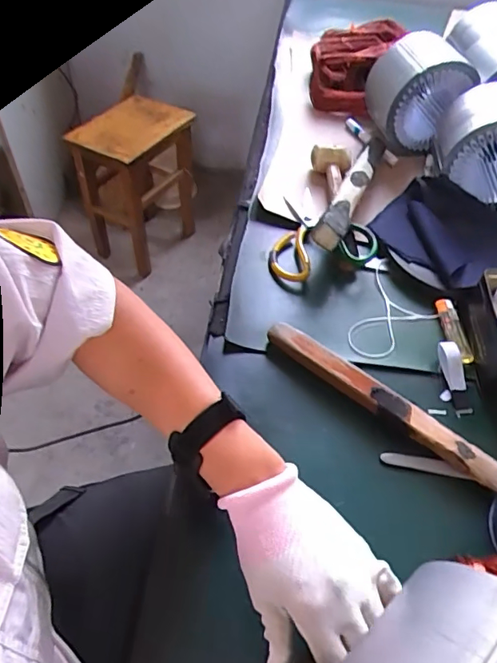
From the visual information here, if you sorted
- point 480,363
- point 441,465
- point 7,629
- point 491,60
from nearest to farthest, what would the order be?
point 7,629, point 441,465, point 480,363, point 491,60

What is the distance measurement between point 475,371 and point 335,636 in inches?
13.62

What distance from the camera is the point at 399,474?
0.503 metres

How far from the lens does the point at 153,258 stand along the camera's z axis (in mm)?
1733

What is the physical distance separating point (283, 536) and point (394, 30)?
1057mm

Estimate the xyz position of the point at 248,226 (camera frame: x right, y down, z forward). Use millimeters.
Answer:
(-1, -148, 725)

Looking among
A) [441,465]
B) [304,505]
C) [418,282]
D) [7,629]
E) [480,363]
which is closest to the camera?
[7,629]

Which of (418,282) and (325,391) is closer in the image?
(325,391)

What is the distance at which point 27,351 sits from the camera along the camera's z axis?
0.391 m

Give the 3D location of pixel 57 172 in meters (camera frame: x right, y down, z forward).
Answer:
(-0.656, -0.548, 1.771)

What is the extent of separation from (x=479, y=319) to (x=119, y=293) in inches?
16.25

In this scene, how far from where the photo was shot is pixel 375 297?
26.11 inches

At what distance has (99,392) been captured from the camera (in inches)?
53.74

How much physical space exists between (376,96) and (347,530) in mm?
824

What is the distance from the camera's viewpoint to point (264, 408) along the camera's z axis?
54.8cm

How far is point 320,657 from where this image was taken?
354mm

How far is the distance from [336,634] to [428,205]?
1.894 ft

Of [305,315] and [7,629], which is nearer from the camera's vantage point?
[7,629]

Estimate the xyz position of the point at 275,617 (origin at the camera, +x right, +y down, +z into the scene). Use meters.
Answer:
(0.020, 0.210, 0.377)

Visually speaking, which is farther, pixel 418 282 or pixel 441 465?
pixel 418 282

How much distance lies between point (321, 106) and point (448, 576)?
2.852 ft

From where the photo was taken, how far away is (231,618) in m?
0.439

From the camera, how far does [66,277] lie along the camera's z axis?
1.328 ft
